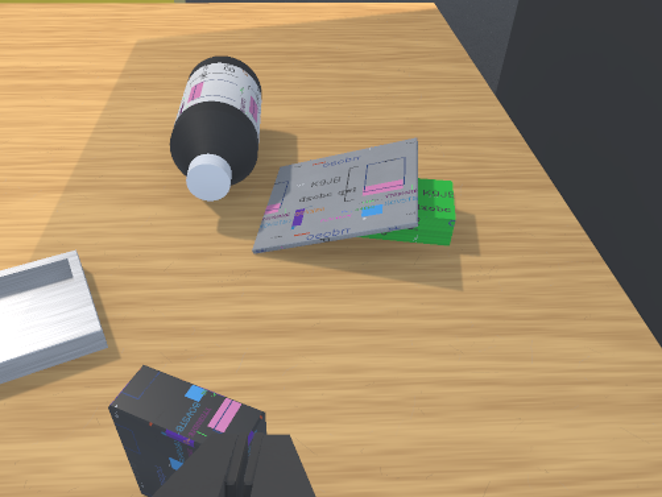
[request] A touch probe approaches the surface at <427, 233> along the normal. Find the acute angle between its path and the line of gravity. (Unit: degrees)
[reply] 90
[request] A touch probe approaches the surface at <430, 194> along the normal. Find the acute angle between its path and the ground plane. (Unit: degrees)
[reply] 90
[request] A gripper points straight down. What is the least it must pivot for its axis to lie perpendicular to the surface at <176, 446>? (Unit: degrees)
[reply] 90
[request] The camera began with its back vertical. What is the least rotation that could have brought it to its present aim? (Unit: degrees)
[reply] 40
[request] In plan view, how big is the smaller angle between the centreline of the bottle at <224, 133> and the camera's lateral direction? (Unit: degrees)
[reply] 87
